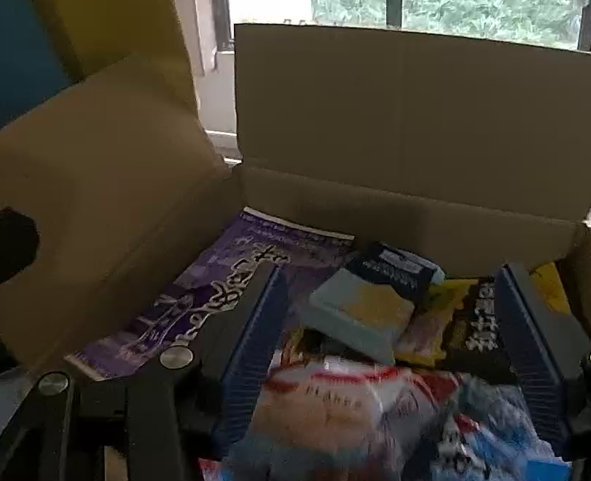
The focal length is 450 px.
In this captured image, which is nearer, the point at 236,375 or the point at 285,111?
the point at 236,375

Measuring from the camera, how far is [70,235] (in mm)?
249

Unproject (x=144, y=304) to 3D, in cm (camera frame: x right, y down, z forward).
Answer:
(-10.4, 4.6, 29.2)

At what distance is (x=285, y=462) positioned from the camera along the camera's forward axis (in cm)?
15.5

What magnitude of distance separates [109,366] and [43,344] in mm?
40

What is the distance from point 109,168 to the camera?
27.7 cm

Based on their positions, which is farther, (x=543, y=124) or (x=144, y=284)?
(x=144, y=284)

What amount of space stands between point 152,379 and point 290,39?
0.261m

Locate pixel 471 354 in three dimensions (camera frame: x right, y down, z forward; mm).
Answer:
(93, 65, 228)

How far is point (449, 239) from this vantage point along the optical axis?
304 millimetres

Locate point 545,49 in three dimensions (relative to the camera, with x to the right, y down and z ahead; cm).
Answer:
(14.3, -10.9, 21.2)

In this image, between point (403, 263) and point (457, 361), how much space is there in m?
0.094

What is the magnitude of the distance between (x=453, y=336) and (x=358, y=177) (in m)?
0.131

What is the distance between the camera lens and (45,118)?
247 mm

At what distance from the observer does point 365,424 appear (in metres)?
0.155

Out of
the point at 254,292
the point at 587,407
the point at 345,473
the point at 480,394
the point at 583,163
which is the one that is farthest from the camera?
the point at 583,163

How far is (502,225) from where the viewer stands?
0.281 metres

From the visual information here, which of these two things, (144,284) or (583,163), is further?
(144,284)

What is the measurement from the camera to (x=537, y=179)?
0.834 feet

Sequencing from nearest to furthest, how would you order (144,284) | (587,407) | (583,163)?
1. (587,407)
2. (583,163)
3. (144,284)

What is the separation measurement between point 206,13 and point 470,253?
1720mm

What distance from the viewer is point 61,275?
240 millimetres
